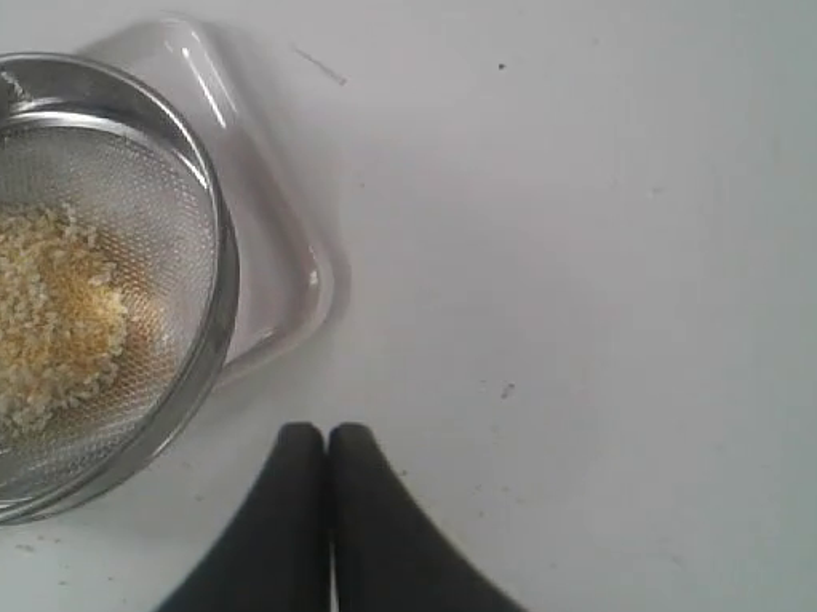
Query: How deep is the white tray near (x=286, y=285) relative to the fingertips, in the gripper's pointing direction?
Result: 24.7 cm ahead.
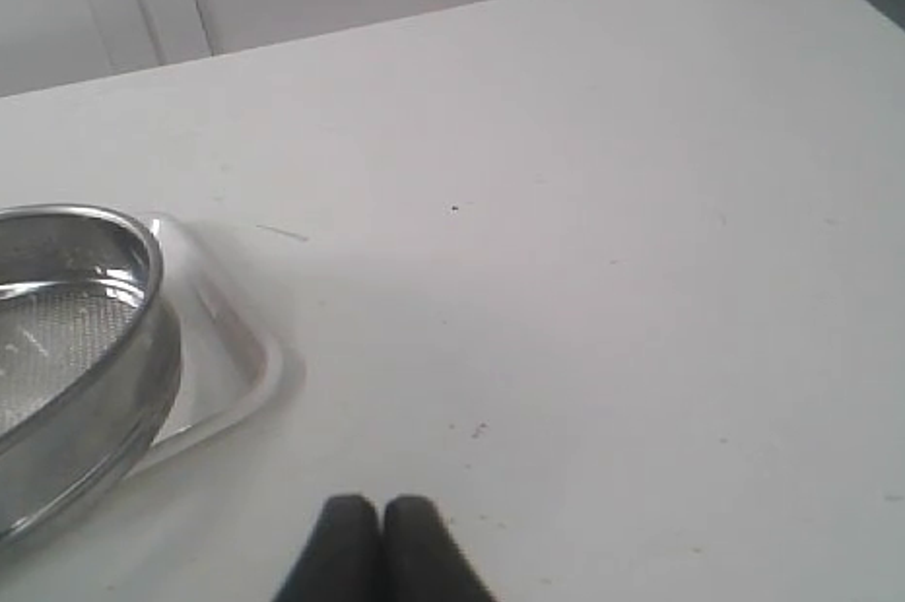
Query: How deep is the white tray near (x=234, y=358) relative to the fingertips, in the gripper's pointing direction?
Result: 27.7 cm ahead.
